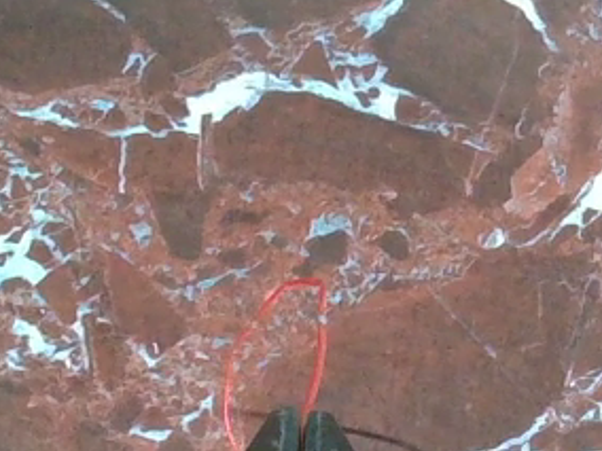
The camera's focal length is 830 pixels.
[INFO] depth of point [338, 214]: 13 in
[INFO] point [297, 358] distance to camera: 12 in
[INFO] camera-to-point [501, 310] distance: 13 in
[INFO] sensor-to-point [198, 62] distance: 12 in
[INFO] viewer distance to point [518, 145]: 14 in
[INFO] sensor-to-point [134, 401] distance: 12 in
